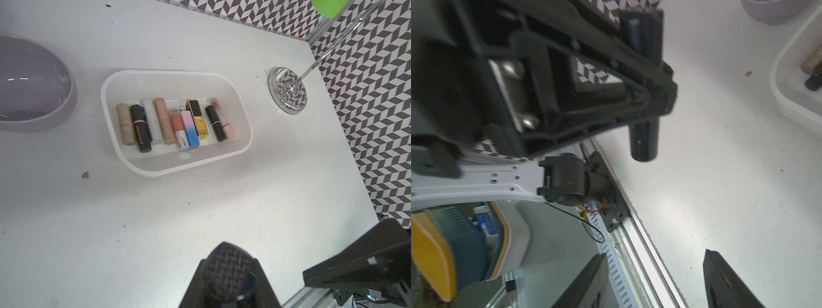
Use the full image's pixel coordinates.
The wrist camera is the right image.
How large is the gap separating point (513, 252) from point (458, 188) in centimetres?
29.5

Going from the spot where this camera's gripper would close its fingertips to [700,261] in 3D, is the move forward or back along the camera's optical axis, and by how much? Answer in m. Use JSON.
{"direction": "forward", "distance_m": 0.166}

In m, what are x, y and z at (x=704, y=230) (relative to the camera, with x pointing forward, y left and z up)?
(0.262, -0.147, -0.118)

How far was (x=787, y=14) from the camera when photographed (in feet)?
0.786

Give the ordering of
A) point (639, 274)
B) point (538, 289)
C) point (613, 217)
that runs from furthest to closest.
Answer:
1. point (538, 289)
2. point (613, 217)
3. point (639, 274)

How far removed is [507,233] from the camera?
1.570 feet

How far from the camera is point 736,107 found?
27.1cm

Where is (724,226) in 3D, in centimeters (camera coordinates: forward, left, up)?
(24.5, -17.0, -10.6)

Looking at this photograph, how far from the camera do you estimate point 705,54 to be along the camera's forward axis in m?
0.333

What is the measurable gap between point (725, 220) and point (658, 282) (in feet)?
0.521

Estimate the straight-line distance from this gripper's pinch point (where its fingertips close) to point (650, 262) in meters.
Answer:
0.264

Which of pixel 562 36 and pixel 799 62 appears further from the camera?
pixel 799 62

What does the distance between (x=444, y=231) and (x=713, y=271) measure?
21.86 inches

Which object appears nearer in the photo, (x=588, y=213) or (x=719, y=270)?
(x=719, y=270)

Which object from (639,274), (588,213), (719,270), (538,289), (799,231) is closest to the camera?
(719,270)

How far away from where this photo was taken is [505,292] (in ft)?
1.784

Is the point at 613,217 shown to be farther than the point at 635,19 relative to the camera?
Yes

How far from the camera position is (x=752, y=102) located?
0.256 meters

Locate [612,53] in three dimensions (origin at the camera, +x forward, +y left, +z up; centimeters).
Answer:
(6.8, 0.1, 3.6)

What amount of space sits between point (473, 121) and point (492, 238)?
1.673ft

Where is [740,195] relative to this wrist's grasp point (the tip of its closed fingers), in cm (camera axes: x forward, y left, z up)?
(14.8, -17.3, -0.6)

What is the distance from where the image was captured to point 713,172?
0.895 ft

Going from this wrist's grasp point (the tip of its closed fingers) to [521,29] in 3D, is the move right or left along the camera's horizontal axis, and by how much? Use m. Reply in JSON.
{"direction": "left", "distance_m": 0.049}

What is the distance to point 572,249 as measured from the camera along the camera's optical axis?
448 mm

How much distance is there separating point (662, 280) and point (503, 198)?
29.9cm

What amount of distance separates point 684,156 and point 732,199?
10.6cm

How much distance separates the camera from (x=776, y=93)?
19.5 centimetres
